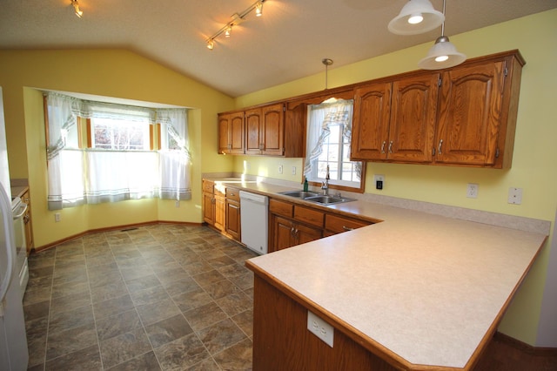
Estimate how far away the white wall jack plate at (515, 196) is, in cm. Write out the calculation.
Opposite edges: (514, 187), (514, 204)
True size ≈ 12.7 cm
Size in the image = 204 - 187 = 17 px
Focal length ≈ 270 px
Depth = focal length · true size / size in the image = 270 · 12.7 / 17 = 201.7 cm
